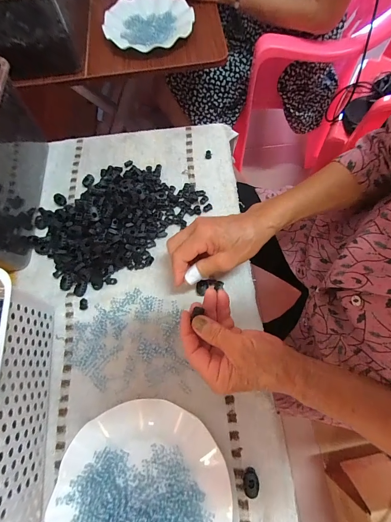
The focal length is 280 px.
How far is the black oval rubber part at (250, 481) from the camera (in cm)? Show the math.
Edge pixels: (250, 466), (251, 499)
Actual size ≈ 3.6 cm
Apparent size = √((251 - 250)² + (499 - 466)²) = 33 px
Distance from the camera = focal length × actual size / apparent size = 280 × 3.6 / 33 = 30.5 cm
